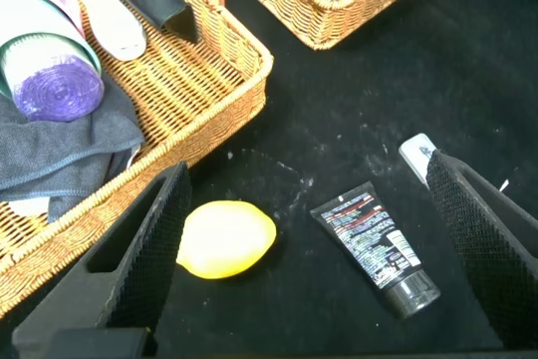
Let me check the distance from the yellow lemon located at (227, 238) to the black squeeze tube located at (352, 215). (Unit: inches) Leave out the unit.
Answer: 5.2
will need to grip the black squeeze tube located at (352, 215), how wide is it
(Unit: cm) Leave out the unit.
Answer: 5.1
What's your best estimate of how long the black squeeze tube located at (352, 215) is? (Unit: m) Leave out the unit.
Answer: 0.128
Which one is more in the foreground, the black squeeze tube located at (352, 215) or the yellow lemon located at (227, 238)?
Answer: yellow lemon
